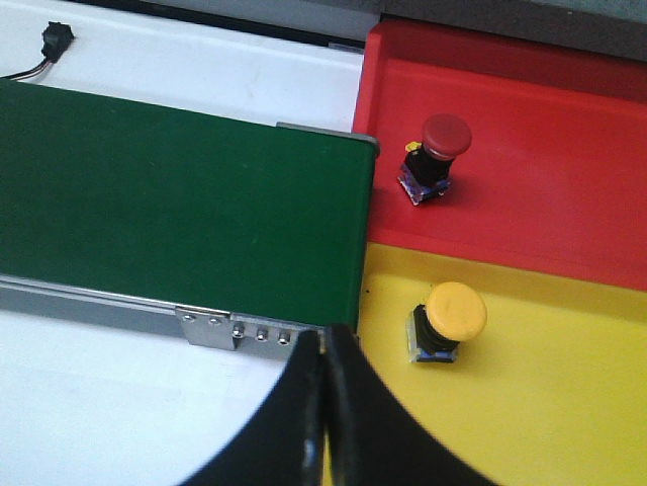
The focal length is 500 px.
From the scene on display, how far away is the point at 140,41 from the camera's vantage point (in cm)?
50.1

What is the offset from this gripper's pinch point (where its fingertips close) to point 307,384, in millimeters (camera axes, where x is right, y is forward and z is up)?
(-5, -30, 5)

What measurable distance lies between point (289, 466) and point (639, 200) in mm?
488

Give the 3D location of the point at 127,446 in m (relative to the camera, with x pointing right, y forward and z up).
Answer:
(-0.124, 0.324, -0.138)

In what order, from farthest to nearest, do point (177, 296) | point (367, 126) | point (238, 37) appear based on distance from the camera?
point (238, 37)
point (367, 126)
point (177, 296)

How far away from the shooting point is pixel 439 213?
427 mm

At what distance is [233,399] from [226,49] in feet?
1.12

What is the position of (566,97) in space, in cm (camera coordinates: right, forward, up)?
(25.0, 50.9, 13.5)

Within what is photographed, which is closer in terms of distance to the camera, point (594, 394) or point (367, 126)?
point (594, 394)

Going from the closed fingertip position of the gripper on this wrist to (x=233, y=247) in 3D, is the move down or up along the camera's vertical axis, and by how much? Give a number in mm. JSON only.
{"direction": "up", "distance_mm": 21}

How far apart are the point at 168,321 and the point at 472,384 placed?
226 millimetres

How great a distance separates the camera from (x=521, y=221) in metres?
0.43

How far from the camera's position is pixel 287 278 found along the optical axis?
1.033ft

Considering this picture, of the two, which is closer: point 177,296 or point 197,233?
point 177,296

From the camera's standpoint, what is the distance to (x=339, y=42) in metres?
0.53

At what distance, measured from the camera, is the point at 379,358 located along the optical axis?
0.36 meters

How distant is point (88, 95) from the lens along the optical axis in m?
0.37

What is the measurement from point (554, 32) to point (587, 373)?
0.978 feet

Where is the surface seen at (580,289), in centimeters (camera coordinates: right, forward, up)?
(19.6, 37.7, -4.3)

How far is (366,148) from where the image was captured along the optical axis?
1.215 ft

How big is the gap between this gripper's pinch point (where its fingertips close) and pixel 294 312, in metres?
0.19

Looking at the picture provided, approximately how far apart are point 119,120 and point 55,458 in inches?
9.00

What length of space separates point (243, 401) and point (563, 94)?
0.43 metres

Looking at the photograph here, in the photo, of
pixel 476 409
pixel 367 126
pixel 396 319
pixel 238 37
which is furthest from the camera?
pixel 238 37

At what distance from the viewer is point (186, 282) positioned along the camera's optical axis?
30.8cm

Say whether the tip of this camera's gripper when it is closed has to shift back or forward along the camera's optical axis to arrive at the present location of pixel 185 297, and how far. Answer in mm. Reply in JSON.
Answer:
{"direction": "forward", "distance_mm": 187}
